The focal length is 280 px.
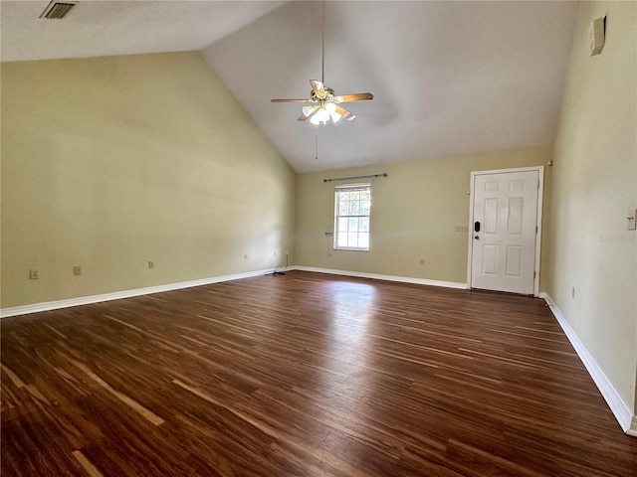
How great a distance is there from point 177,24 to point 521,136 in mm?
5145

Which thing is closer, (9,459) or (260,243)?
(9,459)

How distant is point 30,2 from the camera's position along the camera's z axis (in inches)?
84.3

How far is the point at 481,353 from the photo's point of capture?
234 centimetres

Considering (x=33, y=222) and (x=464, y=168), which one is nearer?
(x=33, y=222)

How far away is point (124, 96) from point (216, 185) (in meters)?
1.82

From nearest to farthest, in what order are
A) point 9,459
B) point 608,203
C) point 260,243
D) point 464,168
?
1. point 9,459
2. point 608,203
3. point 464,168
4. point 260,243

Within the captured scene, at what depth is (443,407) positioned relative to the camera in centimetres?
159

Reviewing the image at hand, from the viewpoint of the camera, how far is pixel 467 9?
10.3 ft

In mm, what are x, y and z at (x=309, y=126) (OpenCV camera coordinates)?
(-187, -2220, 5555)

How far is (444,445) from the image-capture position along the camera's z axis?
130cm

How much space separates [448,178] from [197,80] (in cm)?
475

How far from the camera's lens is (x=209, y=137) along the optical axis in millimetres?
5035

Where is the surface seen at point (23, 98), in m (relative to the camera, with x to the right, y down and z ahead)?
(-3.23, -1.53, 3.06)

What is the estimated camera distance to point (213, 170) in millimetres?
5133

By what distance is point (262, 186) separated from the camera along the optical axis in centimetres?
619

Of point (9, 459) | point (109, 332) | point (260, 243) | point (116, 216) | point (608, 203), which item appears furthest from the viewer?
point (260, 243)

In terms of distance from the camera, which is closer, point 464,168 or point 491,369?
point 491,369

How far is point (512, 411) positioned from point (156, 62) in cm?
564

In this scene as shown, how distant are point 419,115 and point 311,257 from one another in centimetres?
396

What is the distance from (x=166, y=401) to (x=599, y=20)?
3912 mm

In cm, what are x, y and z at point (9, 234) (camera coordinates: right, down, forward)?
(-332, -5, 301)

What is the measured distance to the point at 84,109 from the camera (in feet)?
11.6
